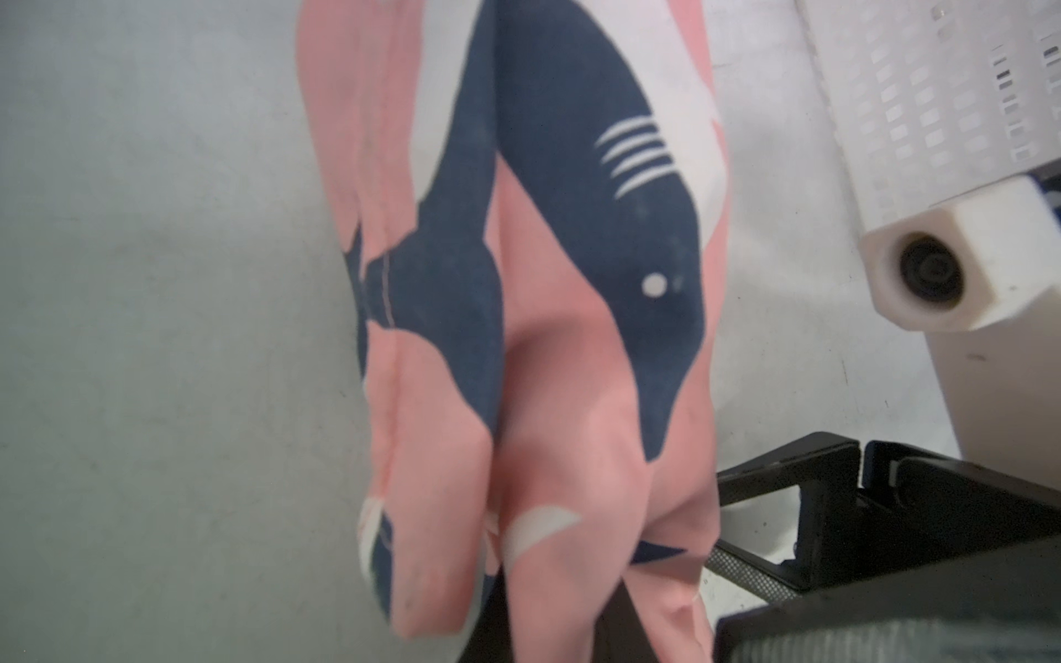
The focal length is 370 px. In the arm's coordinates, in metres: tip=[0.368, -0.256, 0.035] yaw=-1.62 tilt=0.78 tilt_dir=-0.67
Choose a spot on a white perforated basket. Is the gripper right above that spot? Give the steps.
White perforated basket: pixel (941, 74)
Going straight down, the gripper lands at: (509, 520)
Gap right in the picture ≈ 0.224 m
Gap up in the picture ≈ 0.189 m
Picture right, in the arm's axes = (cos(yaw), sin(yaw)) = (cos(-1.62), sin(-1.62)) = (-0.049, -0.999)
Picture up, in the arm's axes = (-sin(yaw), cos(yaw)) = (0.999, -0.049)
Move = gap right · picture right + gap up · picture up = 0.224 · (-0.049, -0.999) + 0.189 · (0.999, -0.049) = (0.178, -0.233) m
New position = tip + move = (0.368, -0.256) + (0.178, -0.233) = (0.546, -0.489) m
Length of the move = √(0.178² + (-0.233)²) = 0.293 m
Lined up (within 0.02 m)? 0.293 ≥ 0.02, so no
